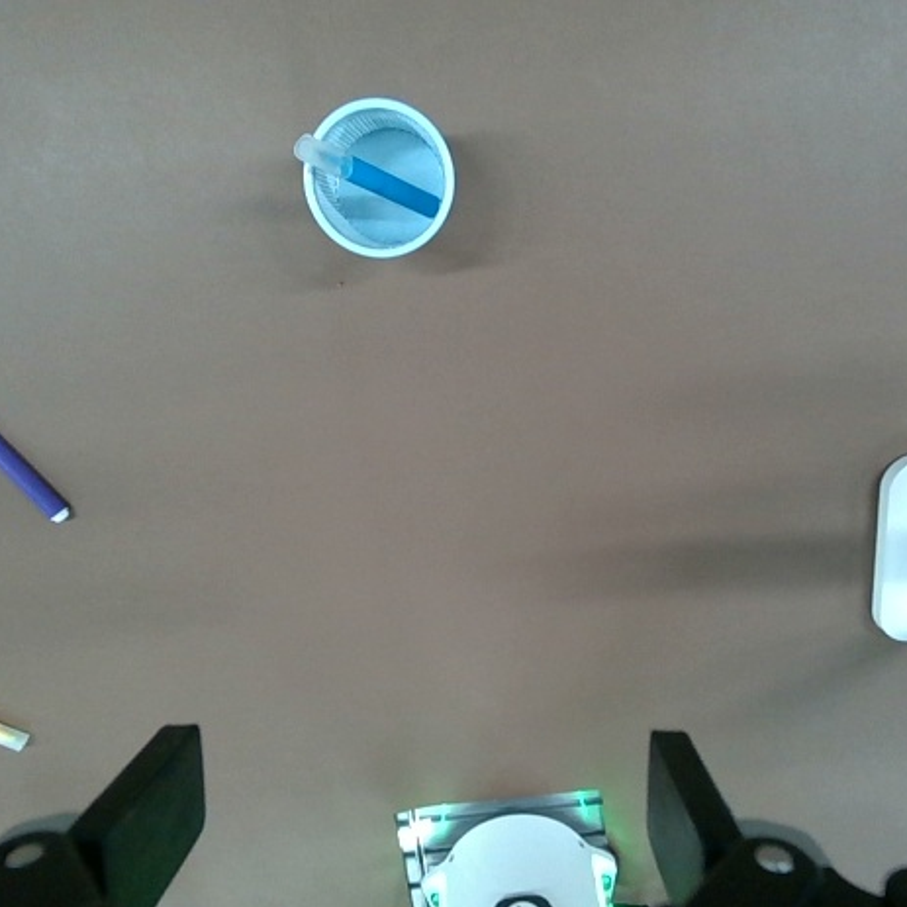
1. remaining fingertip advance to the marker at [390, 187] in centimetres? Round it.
35 cm
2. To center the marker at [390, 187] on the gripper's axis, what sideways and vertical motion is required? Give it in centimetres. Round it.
5 cm left, 21 cm up
